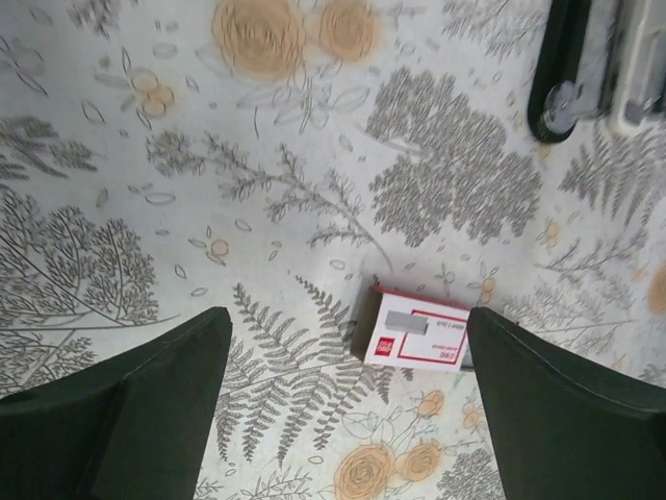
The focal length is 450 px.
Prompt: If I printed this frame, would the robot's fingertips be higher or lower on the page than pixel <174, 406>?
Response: higher

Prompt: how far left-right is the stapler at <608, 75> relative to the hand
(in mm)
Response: right 136 millimetres

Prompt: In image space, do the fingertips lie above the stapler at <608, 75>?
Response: no

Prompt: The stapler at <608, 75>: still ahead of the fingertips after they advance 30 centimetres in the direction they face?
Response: no

